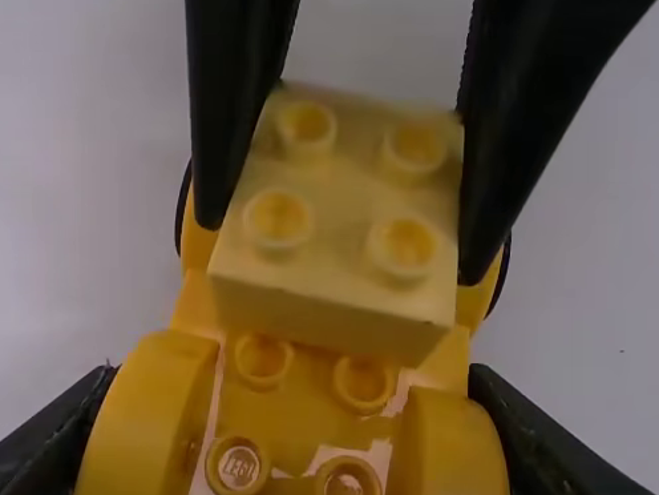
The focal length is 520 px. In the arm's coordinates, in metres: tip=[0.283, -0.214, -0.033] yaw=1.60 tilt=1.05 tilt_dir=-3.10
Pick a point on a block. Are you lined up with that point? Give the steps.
Block: pixel (340, 197)
Where the gripper would land, going straight down: (279, 397)
Error right in the picture ≈ 0.010 m
Error up in the picture ≈ 0.020 m
Picture right, in the arm's axes = (cos(yaw), sin(yaw)) = (cos(1.60), sin(1.60)) = (-0.029, 1.000)
Picture up, in the arm's axes = (-sin(yaw), cos(yaw)) = (-1.000, -0.029)
Move = error right × picture right + error up × picture up = 0.010 × (-0.029, 1.000) + 0.020 × (-1.000, -0.029) = (-0.020, 0.009) m
Goal = tip + move = (0.283, -0.214) + (-0.020, 0.009) = (0.263, -0.205) m
Length of the move = √((-0.020)² + 0.009²) = 0.022 m
Lined up (within 0.02 m)? 0.022 ≥ 0.02, so no
